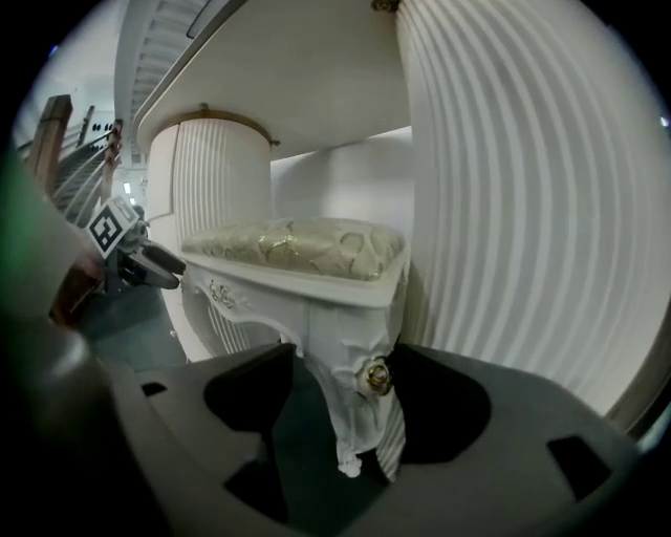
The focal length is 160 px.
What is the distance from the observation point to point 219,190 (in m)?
0.280

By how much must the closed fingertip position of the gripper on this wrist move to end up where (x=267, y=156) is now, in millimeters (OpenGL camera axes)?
(-218, 396, -305)

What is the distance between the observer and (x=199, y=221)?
0.280m

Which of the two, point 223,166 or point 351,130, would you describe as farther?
point 351,130

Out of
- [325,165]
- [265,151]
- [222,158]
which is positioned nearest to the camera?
[222,158]

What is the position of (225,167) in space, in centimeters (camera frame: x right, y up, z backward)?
(-27.4, 23.9, -29.6)

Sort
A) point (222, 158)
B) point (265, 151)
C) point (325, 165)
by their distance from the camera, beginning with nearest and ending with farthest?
1. point (222, 158)
2. point (265, 151)
3. point (325, 165)

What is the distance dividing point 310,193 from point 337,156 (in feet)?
0.594

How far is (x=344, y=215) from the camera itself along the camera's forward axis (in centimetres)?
58.9

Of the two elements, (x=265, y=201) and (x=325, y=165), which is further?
(x=325, y=165)

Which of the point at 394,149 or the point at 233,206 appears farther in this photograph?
the point at 394,149

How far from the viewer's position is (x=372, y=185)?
1.685ft

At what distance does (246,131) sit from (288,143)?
198mm

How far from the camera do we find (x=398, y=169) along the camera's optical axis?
45.8 centimetres

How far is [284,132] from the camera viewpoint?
40.4cm

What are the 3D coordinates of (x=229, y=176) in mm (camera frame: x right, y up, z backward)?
(-268, 217, -307)

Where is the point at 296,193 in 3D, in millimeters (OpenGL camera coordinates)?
(-190, 317, -638)

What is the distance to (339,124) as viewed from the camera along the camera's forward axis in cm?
38.5

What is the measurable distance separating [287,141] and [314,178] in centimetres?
18.5

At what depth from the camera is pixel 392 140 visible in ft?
1.430

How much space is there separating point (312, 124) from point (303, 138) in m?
0.097

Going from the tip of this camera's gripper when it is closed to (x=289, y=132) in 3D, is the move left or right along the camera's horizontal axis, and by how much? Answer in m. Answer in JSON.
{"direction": "left", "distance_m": 0.155}

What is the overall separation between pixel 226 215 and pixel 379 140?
0.534 meters

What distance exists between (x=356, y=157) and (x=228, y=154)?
0.421 meters

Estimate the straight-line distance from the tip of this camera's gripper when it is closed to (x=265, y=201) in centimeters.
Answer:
45.9

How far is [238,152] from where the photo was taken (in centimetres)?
31.2
